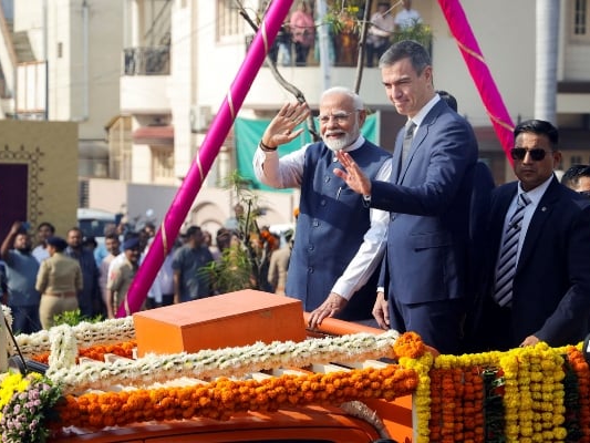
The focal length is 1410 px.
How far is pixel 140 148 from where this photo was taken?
3877cm

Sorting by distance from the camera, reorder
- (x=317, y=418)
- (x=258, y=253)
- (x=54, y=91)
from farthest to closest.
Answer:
1. (x=54, y=91)
2. (x=258, y=253)
3. (x=317, y=418)

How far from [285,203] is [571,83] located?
691 cm

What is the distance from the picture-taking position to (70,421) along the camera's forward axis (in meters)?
4.12

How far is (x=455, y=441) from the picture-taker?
15.4 feet

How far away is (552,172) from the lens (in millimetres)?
5658

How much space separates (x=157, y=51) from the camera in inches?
1415

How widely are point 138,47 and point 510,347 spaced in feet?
105

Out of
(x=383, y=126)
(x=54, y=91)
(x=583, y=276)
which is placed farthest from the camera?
(x=54, y=91)

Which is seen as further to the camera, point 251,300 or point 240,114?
point 240,114

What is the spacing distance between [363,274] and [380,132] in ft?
69.7

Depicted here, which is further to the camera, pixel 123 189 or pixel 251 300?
pixel 123 189

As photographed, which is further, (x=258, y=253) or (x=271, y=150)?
(x=258, y=253)

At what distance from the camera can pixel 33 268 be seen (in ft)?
47.5

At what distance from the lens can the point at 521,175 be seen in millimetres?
5660

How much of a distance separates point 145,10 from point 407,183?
107 feet

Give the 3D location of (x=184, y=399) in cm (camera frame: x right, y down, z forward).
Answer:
(-33, 53, 422)

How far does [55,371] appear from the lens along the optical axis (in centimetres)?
437

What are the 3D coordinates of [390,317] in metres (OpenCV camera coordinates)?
(0.40, 0.40, 5.92)

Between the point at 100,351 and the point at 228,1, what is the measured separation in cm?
2629

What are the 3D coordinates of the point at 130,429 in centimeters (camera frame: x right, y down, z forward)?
(-49, 62, 422)

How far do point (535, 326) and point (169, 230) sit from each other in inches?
126

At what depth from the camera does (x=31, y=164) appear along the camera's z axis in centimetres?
1929
